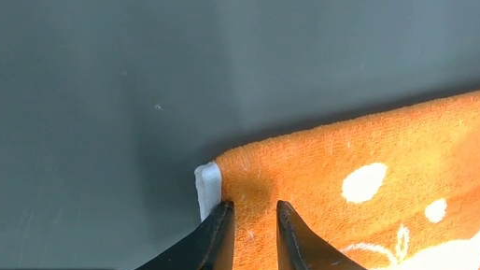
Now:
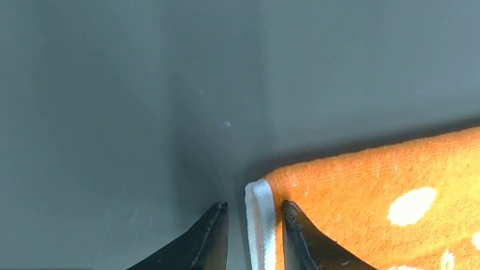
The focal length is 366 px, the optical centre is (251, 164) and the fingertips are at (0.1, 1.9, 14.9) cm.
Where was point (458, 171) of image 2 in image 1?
[408, 146]
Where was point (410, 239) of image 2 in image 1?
[367, 216]
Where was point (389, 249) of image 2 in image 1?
[347, 228]
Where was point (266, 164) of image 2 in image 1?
[217, 146]
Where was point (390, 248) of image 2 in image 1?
[348, 227]
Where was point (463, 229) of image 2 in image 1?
[416, 202]
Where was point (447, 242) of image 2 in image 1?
[402, 216]
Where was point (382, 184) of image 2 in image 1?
[334, 161]
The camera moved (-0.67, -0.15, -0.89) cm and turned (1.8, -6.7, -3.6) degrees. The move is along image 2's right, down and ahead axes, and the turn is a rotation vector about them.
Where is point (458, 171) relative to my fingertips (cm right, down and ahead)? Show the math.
Same point in image 1: (408, 146)
Lens distortion: small
With the camera's turn undone = (408, 146) rotated by (-1.8, 6.7, 3.6) degrees = (462, 169)
Parallax in x = 462 - 458 = 4 px, too small to triangulate
Depth by eye ~ 17.9 cm
Right of the camera = (x - centre x) * depth / focal length = (458 - 251) * 17.9 / 366 = 10.1 cm
Down from the camera = (y - centre y) * depth / focal length = (171 - 164) * 17.9 / 366 = 0.3 cm
Offset = (right, down, depth) - fingertips = (10.1, 0.3, 17.9) - (0.1, 1.9, 14.9) = (10.0, -1.6, 3.0) cm
Is that point where the fingertips would close? no
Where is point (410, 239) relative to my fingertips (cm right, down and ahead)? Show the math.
Same point in image 1: (367, 216)
Lens distortion: small
With the camera's turn undone = (367, 216) rotated by (-1.8, 6.7, 3.6) degrees = (413, 239)
Parallax in x = 413 - 410 = 3 px, too small to triangulate
Depth by eye ~ 18.2 cm
Right of the camera = (x - centre x) * depth / focal length = (410 - 251) * 18.2 / 366 = 7.9 cm
Down from the camera = (y - centre y) * depth / focal length = (239 - 164) * 18.2 / 366 = 3.7 cm
Offset = (right, down, depth) - fingertips = (7.9, 3.7, 18.2) - (0.1, 1.9, 14.9) = (7.8, 1.8, 3.3) cm
Is that point where the fingertips would close? no
